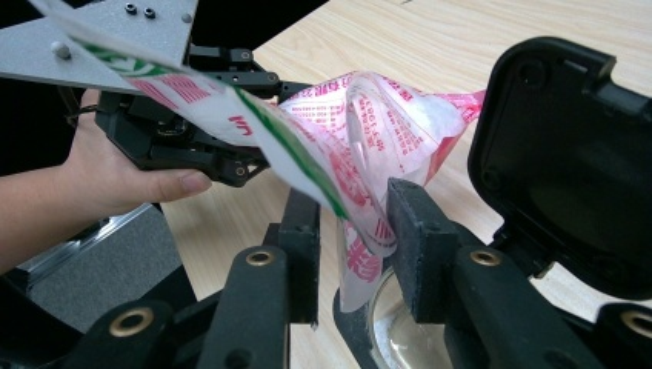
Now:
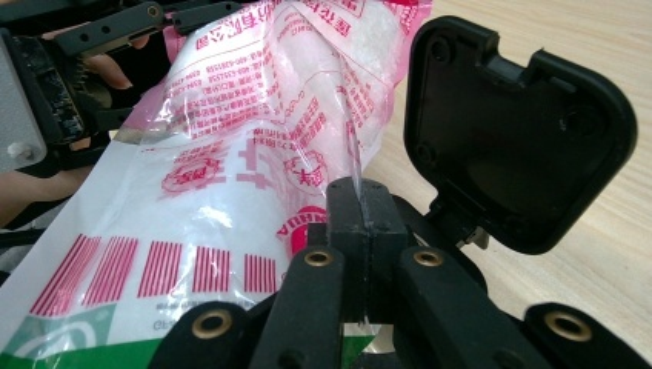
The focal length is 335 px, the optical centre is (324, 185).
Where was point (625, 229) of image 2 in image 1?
out of view
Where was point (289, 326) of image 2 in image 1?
on the gripper
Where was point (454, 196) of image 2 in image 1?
[524, 226]
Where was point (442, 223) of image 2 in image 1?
[507, 250]
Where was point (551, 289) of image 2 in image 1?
hidden
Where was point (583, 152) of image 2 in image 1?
out of view
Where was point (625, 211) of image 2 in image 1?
out of view
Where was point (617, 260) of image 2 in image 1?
out of view
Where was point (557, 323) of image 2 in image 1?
on the gripper
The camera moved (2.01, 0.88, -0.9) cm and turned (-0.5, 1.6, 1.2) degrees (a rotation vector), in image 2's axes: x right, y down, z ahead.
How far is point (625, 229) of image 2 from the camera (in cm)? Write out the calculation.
In image 1: out of view, so can't triangulate
Depth by eye ~ 20.0 cm
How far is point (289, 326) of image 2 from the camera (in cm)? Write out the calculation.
In image 1: it moves with the camera, so can't triangulate
Depth by eye ~ 5.5 cm
